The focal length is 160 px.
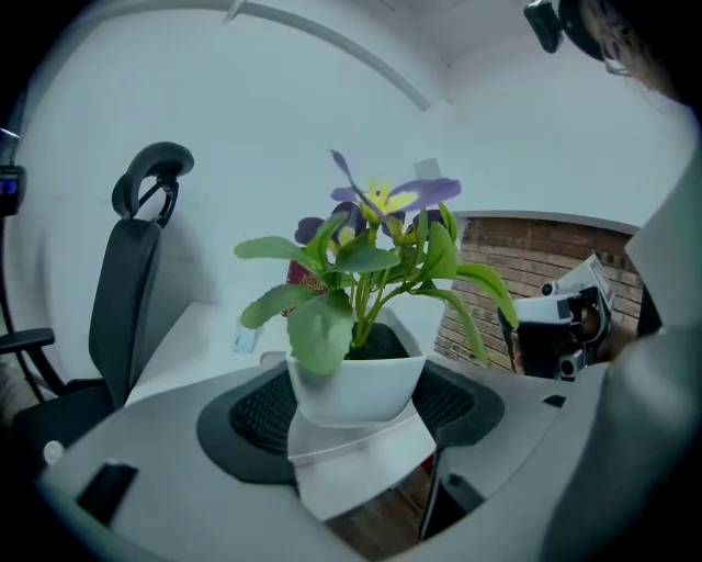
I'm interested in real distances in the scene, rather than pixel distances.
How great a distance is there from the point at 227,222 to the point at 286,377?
55.9 centimetres

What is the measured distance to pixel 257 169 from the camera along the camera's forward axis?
433mm

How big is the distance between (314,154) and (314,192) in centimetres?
14.9

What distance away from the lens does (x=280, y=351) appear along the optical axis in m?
0.31

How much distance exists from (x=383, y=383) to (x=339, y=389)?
0.062ft

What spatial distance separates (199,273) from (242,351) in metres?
0.33

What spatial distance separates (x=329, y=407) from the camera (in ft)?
0.22

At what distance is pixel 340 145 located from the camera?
0.55m

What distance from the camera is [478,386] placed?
4.5 cm

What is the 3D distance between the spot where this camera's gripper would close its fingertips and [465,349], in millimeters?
928

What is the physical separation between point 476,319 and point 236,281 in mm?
1078

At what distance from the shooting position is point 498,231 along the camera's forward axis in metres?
0.68

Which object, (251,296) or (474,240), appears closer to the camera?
(251,296)

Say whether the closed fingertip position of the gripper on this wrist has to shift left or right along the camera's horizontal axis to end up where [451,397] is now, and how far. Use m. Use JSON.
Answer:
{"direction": "right", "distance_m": 0.031}

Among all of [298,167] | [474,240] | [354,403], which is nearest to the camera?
[354,403]

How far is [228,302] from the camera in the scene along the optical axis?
0.48 metres

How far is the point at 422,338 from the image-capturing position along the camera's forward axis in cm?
86.2

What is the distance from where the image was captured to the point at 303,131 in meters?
0.47

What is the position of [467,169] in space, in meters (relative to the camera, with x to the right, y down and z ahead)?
(0.622, -0.595, 0.684)

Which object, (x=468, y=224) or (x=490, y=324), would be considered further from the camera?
(x=468, y=224)

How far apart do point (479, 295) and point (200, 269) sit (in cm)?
119.7

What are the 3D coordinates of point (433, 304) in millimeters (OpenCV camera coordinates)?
(447, 134, 846)

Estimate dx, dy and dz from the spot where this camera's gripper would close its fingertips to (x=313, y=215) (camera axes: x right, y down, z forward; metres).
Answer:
(-0.149, -0.287, 0.458)

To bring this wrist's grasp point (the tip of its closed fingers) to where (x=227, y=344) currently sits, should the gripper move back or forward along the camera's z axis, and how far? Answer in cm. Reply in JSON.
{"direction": "forward", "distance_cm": 20.0}

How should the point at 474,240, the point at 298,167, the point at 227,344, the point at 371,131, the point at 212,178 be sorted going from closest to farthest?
the point at 227,344, the point at 212,178, the point at 298,167, the point at 371,131, the point at 474,240

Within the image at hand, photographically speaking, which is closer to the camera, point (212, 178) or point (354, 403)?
point (354, 403)

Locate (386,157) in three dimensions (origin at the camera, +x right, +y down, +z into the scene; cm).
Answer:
(16.3, -57.9, 66.8)
